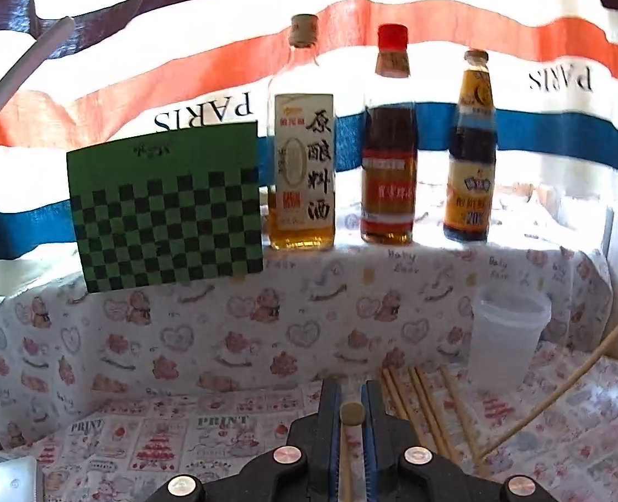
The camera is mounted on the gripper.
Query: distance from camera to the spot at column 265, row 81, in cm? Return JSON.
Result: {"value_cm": 37.9}
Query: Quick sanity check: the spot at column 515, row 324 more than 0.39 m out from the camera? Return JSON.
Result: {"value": false}
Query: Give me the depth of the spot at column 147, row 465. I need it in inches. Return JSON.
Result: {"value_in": 9.4}
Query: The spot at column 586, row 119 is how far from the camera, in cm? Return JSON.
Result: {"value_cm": 29.1}
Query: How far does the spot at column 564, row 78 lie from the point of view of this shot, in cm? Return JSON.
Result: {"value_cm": 30.2}
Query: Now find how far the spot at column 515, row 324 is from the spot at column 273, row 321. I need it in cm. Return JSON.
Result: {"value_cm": 24.8}
